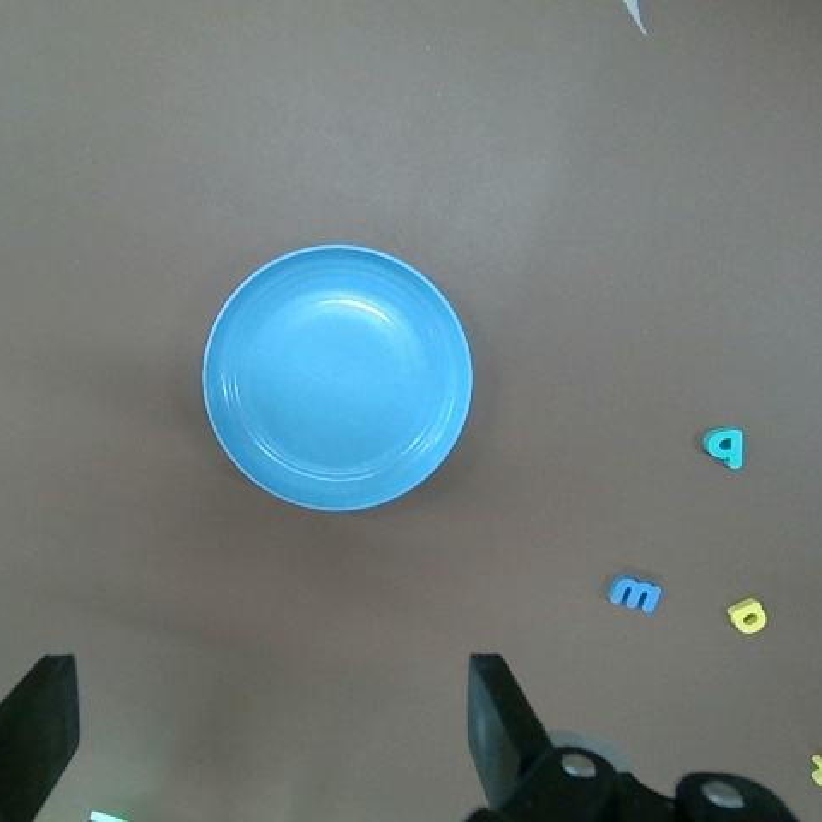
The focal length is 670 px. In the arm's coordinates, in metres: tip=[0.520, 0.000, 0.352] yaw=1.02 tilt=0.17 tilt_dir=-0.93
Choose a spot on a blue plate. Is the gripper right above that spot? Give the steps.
Blue plate: pixel (336, 377)
Where the gripper would land: (331, 387)
Gap right in the picture ≈ 0.004 m
Gap up in the picture ≈ 0.007 m
Picture right, in the arm's axes = (cos(yaw), sin(yaw)) = (cos(1.02), sin(1.02)) = (0.523, 0.852)
Picture up, in the arm's axes = (-sin(yaw), cos(yaw)) = (-0.852, 0.523)
Move = gap right × picture right + gap up × picture up = 0.004 × (0.523, 0.852) + 0.007 × (-0.852, 0.523) = (-0.004, 0.007) m
New position = tip + move = (0.520, 0.000) + (-0.004, 0.007) = (0.516, 0.007) m
Distance to move = √((-0.004)² + 0.007²) = 0.008 m
Lined up (within 0.02 m)? 0.008 < 0.02, so yes
